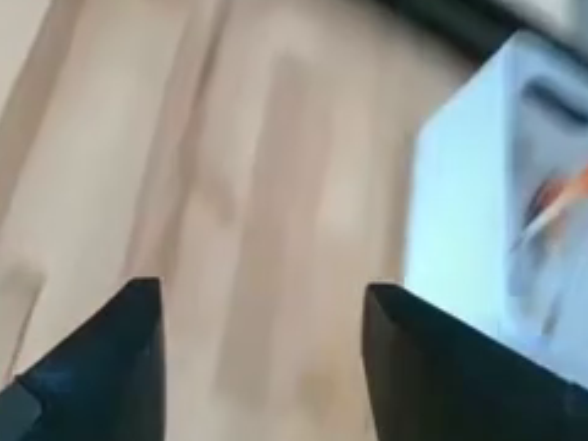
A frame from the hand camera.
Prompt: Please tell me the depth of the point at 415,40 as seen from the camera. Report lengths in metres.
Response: I'd say 0.560m.

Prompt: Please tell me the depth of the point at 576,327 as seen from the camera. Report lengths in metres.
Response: I'd say 0.507m.

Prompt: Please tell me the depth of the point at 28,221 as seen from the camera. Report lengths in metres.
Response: I'd say 0.334m.

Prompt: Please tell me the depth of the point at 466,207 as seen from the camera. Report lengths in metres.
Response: I'd say 0.426m.

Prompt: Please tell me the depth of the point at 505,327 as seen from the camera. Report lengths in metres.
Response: I'd say 0.374m.

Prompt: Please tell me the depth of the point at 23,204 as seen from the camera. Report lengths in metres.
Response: I'd say 0.335m.

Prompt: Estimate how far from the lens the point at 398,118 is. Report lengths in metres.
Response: That's 0.513m.

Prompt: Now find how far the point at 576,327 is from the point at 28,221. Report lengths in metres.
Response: The distance is about 0.339m.

